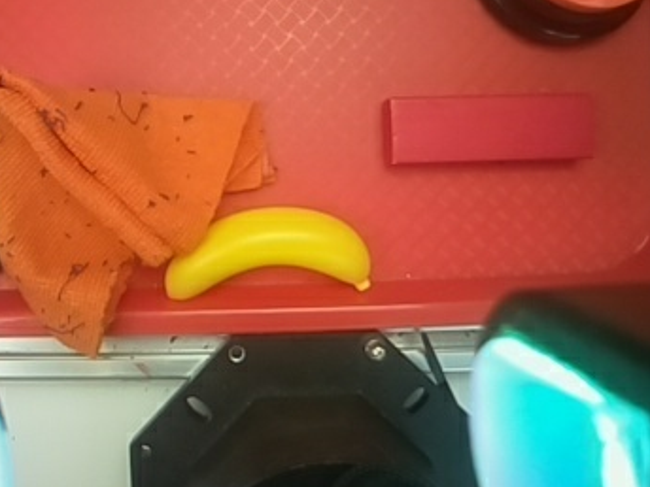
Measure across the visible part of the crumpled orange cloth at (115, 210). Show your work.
Real size ≈ 10.8 cm
Endpoints: (98, 349), (131, 95)
Size in pixels = √((131 − 98)² + (349 − 95)²) = 256 px
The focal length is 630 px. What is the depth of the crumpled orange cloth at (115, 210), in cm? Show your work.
Distance = focal length × real size / size in pixels = 630 × 10.8 / 256 = 26.6 cm
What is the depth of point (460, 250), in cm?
28.5
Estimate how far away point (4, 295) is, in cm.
27.8
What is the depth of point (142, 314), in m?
0.27
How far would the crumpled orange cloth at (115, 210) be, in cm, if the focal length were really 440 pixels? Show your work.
Distance = focal length × real size / size in pixels = 440 × 10.8 / 256 = 18.6 cm
